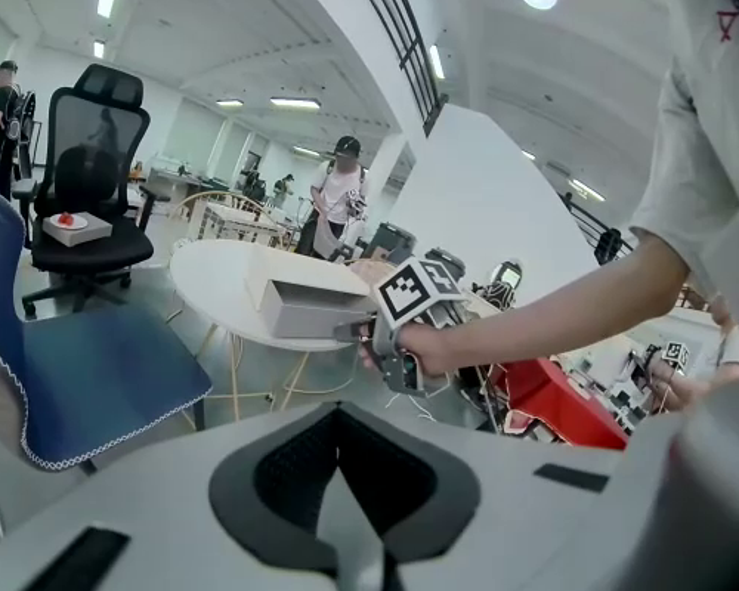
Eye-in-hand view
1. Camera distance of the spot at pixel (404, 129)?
2.811 metres
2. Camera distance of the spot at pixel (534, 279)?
3.243 metres
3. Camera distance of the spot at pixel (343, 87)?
2.546 metres
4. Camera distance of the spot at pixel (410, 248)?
3.481 metres
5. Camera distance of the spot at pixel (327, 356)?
1.492 metres
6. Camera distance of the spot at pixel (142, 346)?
0.364 metres
